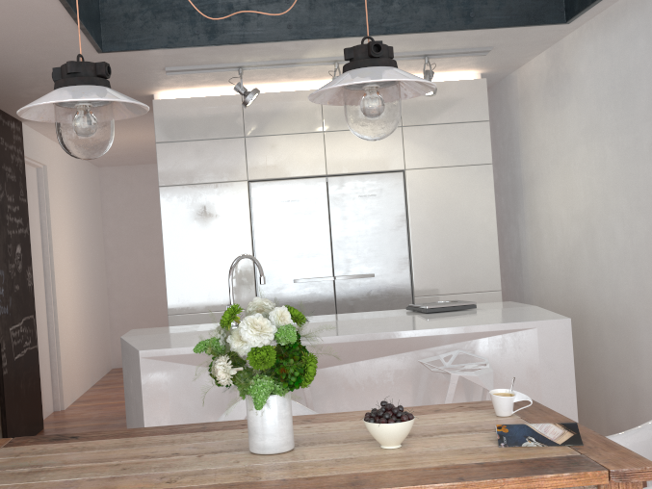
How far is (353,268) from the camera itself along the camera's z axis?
6.14 metres

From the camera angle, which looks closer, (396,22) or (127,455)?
(127,455)

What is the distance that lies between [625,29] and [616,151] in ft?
2.14

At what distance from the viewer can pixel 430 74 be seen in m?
5.48

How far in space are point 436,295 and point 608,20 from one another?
2.25 m

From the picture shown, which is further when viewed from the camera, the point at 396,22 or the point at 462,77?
the point at 462,77

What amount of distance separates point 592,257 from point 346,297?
68.6 inches

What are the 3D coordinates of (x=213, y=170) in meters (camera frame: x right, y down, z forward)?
(-0.80, -0.52, 6.04)

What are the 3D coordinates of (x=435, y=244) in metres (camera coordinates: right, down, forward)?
(0.78, 0.00, 6.18)

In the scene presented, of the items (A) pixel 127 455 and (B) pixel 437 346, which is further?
(B) pixel 437 346

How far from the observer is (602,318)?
514cm

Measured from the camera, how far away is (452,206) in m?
6.20

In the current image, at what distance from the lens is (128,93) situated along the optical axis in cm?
605

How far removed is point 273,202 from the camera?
6086mm

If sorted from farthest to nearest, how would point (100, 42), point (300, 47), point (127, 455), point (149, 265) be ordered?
point (149, 265)
point (300, 47)
point (100, 42)
point (127, 455)

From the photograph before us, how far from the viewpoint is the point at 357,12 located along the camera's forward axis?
491cm

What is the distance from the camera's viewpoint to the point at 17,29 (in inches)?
165

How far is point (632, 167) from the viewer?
4.63 metres

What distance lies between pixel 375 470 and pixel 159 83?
13.7ft

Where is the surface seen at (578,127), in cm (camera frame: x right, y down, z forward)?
(153, -71, 530)

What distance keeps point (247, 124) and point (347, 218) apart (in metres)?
0.98

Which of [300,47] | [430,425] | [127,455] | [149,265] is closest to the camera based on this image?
[127,455]

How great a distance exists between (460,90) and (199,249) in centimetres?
219
